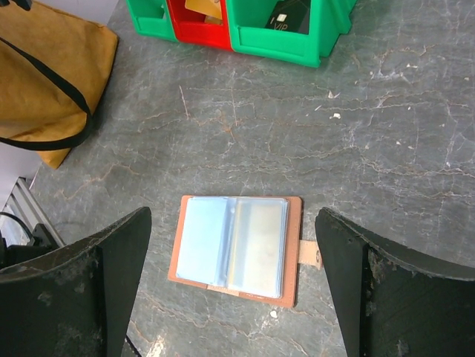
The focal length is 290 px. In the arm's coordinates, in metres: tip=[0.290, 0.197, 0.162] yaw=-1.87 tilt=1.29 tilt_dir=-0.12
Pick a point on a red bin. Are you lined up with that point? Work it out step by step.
Red bin: at (190, 27)
Where the gripper would land if it went straight down: (320, 245)
Gap right in the picture ≈ -0.128 m
Gap up in the picture ≈ 0.294 m
Picture right, in the arm's axes = (cos(yaw), sin(yaw)) = (cos(-1.87), sin(-1.87)) = (-0.295, -0.956)
Picture up, in the arm's axes = (-sin(yaw), cos(yaw)) = (0.956, -0.295)
Move = gap right * picture right + gap up * picture up = -0.128 * (-0.295, -0.956) + 0.294 * (0.956, -0.295) = (0.319, 0.036) m
Target = tip + move = (0.290, 0.197) + (0.319, 0.036) = (0.609, 0.233) m
Distance to move = sqrt(0.319^2 + 0.036^2) = 0.321 m
Lined up (within 0.02 m)? 0.321 >= 0.02, so no
